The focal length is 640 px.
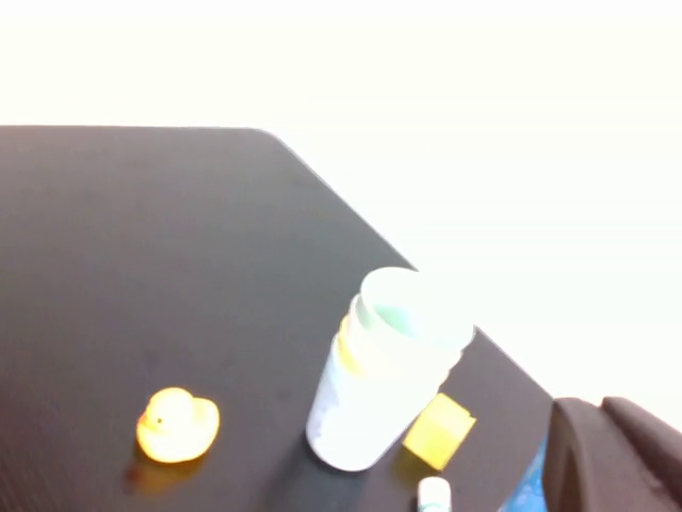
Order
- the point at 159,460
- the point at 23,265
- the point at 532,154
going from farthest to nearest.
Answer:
the point at 532,154
the point at 23,265
the point at 159,460

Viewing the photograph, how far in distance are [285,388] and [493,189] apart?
32.4 centimetres

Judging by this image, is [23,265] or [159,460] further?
[23,265]

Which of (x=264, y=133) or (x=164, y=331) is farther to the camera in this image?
(x=264, y=133)

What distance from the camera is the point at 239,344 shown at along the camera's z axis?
515 mm

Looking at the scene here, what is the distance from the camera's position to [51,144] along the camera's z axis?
65.5cm

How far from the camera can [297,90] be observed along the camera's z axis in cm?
78.8

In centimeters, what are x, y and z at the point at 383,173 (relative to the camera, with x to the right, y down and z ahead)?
(6.0, -10.6, 75.6)

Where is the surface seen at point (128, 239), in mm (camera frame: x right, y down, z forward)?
(-181, -21, 572)

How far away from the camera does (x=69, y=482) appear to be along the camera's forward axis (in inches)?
14.64

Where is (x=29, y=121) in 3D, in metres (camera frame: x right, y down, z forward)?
(-0.351, -0.166, 0.753)

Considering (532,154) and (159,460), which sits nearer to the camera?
(159,460)

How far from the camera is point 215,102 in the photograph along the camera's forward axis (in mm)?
835

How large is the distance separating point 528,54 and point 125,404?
0.47m

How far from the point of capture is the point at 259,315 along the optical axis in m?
0.55

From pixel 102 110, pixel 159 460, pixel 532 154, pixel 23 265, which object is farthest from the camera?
pixel 102 110

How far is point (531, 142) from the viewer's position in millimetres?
633

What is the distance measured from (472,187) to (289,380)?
12.14 inches

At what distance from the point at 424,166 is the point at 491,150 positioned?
8.3cm

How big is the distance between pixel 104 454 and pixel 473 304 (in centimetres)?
44.3

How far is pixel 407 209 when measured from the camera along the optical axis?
2.445ft

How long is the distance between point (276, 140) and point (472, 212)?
0.985 feet

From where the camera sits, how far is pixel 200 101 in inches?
32.70
